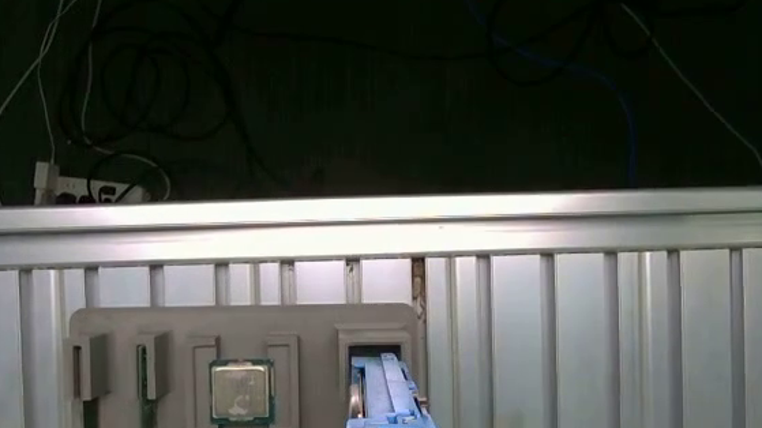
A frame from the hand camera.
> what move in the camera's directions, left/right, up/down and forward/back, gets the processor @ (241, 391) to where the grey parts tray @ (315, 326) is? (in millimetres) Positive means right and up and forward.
(+41, +36, +13)
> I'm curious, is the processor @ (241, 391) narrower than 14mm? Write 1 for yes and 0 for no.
0
